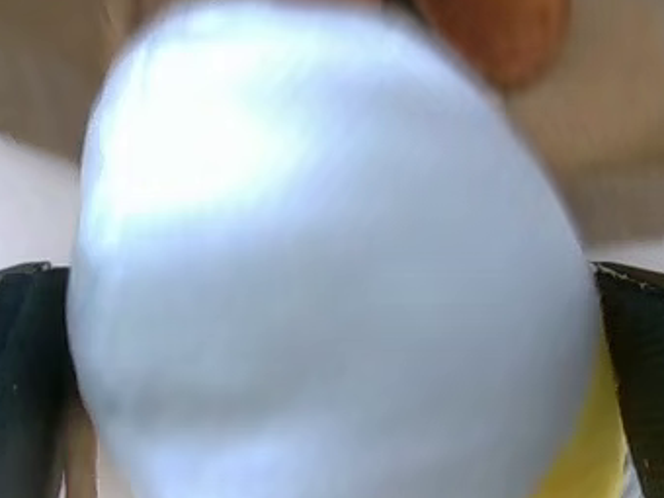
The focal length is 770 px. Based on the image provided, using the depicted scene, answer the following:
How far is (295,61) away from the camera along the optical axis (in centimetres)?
8.5

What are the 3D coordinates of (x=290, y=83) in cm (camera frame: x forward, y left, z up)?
(8.3, 0.5, 1.8)

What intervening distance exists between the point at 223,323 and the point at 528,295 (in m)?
0.033

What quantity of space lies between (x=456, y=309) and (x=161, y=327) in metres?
0.030

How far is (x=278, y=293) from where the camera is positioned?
7.5 centimetres

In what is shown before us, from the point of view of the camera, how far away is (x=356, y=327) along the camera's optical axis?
0.077 m

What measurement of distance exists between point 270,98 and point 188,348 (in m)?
0.028

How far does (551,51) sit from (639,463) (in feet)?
0.311

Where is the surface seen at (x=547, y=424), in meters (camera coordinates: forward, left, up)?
(0.086, -0.023, -0.019)

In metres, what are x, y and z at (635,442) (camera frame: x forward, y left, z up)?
(0.093, -0.034, -0.022)

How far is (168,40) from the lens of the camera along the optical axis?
8.5 cm

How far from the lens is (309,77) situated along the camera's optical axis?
0.084m

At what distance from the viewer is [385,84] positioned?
0.086m

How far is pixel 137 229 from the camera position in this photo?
75mm

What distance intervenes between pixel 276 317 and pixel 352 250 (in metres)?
0.010

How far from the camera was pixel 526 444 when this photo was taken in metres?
0.084

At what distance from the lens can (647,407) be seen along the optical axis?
0.090 metres
